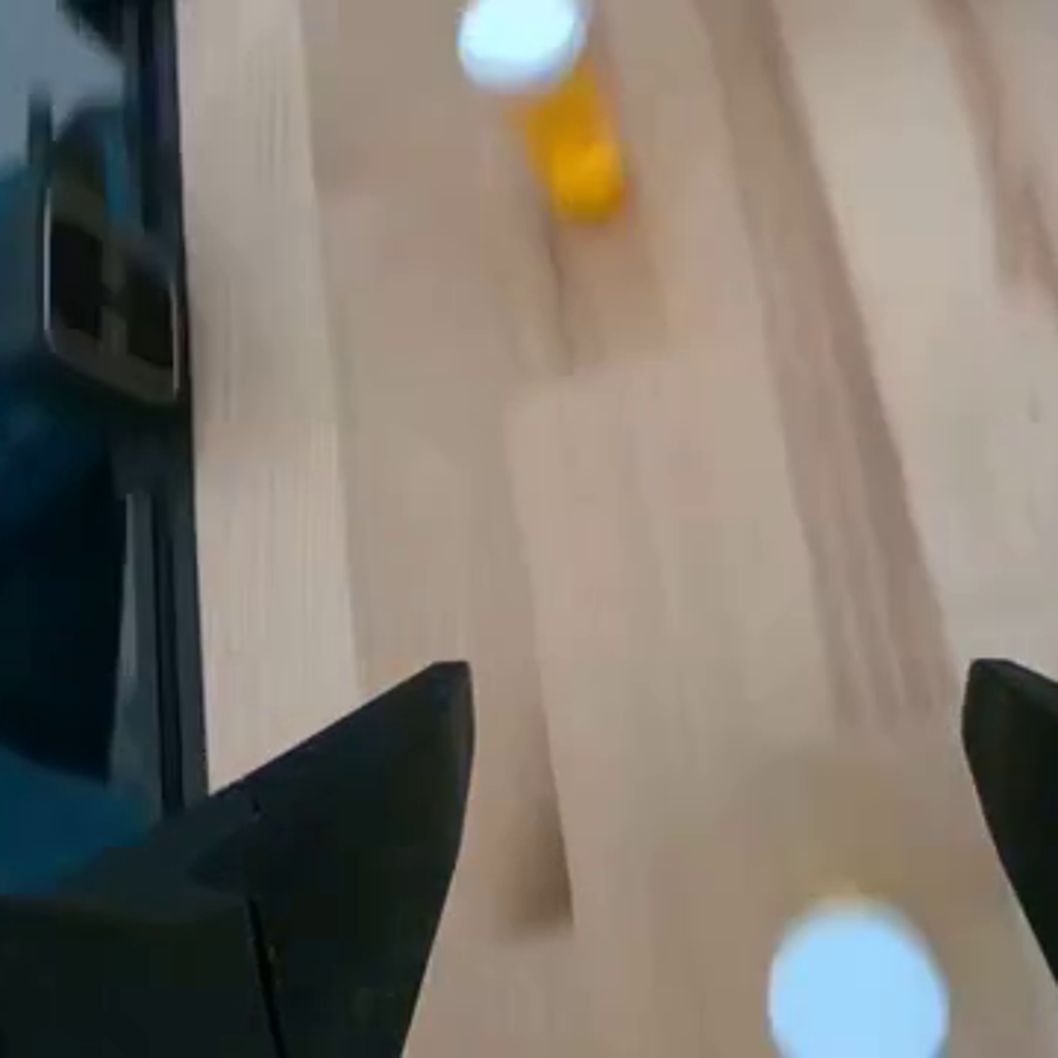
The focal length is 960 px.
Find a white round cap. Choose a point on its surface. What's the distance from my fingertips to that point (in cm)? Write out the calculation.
Where the fingertips would meet: pixel (717, 695), depth ≈ 10.9 cm
White round cap: pixel (859, 985), depth ≈ 14.4 cm
Ahead = object depth - fingertip depth = 14.4 - 10.9 = 3.5 cm
Right of the fingertips ≈ 2.5 cm
Down from the fingertips ≈ 5.0 cm
Total distance = √(ahead² + right² + down²) = √(3.5² + 2.5² + 5.0²) = 6.6 cm
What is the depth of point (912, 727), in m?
0.207
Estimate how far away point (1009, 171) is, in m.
0.231
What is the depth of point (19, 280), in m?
0.226
